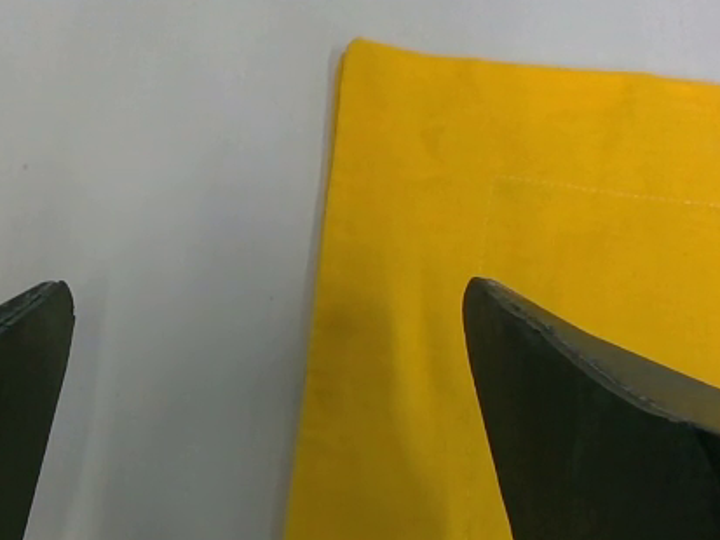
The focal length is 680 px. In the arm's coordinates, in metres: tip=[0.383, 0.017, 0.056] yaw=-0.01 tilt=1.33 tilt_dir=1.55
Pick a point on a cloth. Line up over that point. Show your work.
Cloth: pixel (637, 202)
Going straight down, the gripper lands at: (264, 347)
Offset right in the picture ≈ 0.111 m
Offset up in the picture ≈ 0.042 m
Picture right, in the arm's axes = (cos(yaw), sin(yaw)) = (cos(-0.01), sin(-0.01)) = (1.000, -0.010)
Picture up, in the arm's axes = (-sin(yaw), cos(yaw)) = (0.010, 1.000)
Move = offset right × picture right + offset up × picture up = 0.111 × (1.000, -0.010) + 0.042 × (0.010, 1.000) = (0.111, 0.041) m
Goal = tip + move = (0.383, 0.017) + (0.111, 0.041) = (0.494, 0.058) m
Distance to move = √(0.111² + 0.041²) = 0.118 m
Lined up before the move (within 0.02 m)? 0.118 ≥ 0.02, so no
